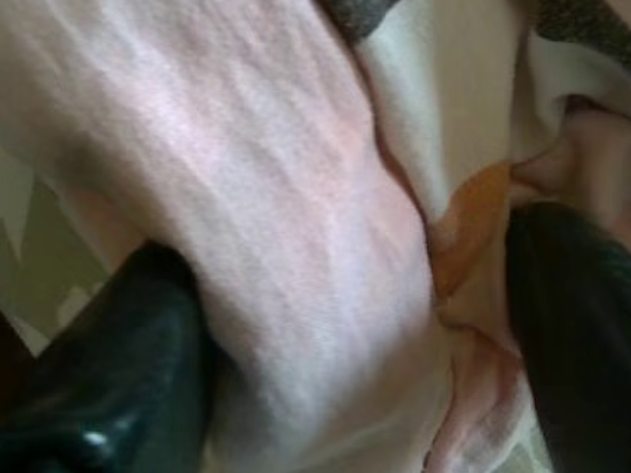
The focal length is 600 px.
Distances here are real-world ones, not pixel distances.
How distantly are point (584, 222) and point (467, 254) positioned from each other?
1.8cm

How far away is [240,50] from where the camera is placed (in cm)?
6.5

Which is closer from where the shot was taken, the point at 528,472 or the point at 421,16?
the point at 421,16

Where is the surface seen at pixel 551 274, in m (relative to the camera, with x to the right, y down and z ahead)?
(0.033, 0.005, 0.082)

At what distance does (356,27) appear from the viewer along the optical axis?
0.221 feet

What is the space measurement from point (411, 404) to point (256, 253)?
0.128ft

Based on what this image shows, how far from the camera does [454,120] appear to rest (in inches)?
3.20

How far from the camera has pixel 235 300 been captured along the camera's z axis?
0.07 metres

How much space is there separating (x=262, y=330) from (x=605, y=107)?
0.200 feet

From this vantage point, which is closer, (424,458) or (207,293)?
(207,293)

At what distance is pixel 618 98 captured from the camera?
81 mm

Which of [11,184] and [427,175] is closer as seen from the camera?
[427,175]

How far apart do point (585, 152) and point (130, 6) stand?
0.226 ft

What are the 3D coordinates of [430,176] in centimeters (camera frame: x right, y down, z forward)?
(1.5, -0.8, 7.9)

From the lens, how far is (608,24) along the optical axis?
73 millimetres

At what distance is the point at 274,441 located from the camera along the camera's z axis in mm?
77

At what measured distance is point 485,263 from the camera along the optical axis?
3.63 inches

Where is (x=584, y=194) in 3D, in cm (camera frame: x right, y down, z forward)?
(4.3, -0.7, 9.2)

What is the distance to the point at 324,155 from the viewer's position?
2.71 inches

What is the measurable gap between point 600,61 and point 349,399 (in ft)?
0.19

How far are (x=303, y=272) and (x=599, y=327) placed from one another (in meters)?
0.04

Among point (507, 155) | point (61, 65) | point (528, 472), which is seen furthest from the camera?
point (528, 472)

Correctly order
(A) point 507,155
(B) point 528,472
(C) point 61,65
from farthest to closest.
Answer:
1. (B) point 528,472
2. (A) point 507,155
3. (C) point 61,65
